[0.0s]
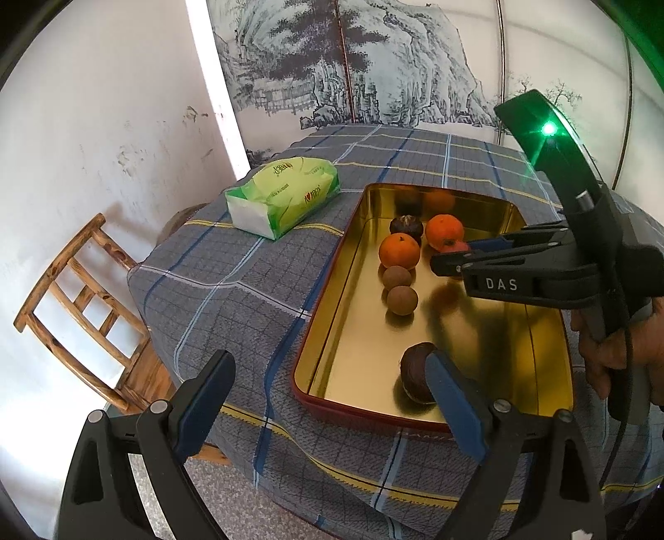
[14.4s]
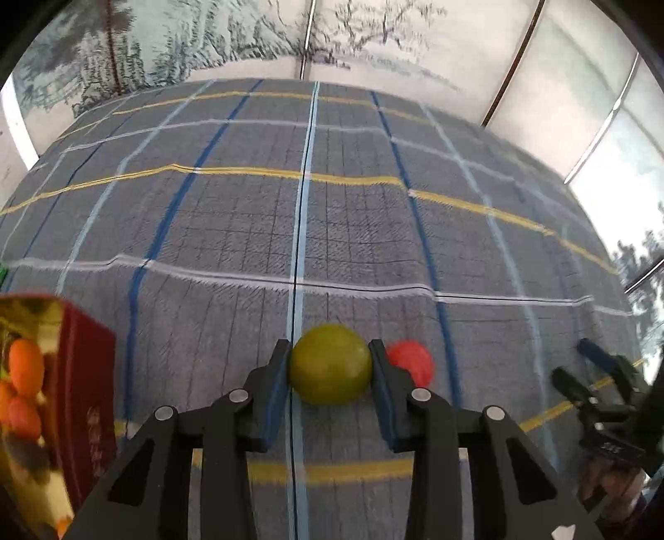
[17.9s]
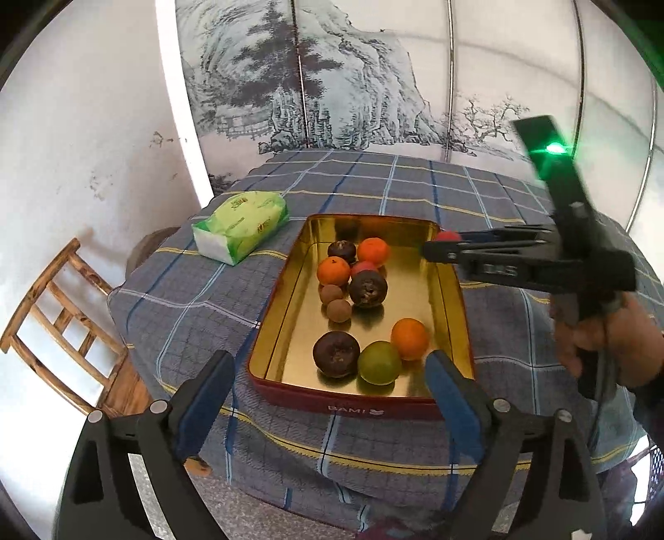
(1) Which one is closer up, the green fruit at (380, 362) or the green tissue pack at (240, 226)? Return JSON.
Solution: {"result": "green fruit"}
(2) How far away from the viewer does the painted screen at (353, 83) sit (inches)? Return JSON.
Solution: {"result_in": 25.2}
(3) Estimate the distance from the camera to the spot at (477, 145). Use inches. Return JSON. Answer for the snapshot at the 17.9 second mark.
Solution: {"result_in": 26.5}
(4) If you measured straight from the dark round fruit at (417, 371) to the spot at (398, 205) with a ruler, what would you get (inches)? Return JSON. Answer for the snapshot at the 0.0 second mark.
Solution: {"result_in": 7.9}
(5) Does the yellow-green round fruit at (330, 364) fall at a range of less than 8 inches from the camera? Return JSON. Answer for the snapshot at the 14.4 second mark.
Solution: {"result": true}
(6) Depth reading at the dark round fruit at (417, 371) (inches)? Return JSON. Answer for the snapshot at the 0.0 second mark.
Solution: {"result_in": 5.5}
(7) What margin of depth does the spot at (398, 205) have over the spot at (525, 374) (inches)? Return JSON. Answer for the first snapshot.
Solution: {"result_in": 5.2}
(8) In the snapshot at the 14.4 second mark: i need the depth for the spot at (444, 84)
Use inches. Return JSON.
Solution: {"result_in": 17.2}
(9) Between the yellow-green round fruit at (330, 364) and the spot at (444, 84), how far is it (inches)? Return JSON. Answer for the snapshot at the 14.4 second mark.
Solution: {"result_in": 26.7}
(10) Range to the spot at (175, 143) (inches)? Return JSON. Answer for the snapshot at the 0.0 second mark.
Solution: {"result_in": 28.4}
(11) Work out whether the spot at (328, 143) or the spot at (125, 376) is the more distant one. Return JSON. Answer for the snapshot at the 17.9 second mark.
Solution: {"result": "spot at (328, 143)"}
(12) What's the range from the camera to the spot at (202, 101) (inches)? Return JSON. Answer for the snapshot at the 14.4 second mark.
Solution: {"result_in": 11.1}
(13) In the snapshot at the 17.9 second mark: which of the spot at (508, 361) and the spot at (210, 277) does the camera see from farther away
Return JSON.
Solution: {"result": "spot at (210, 277)"}
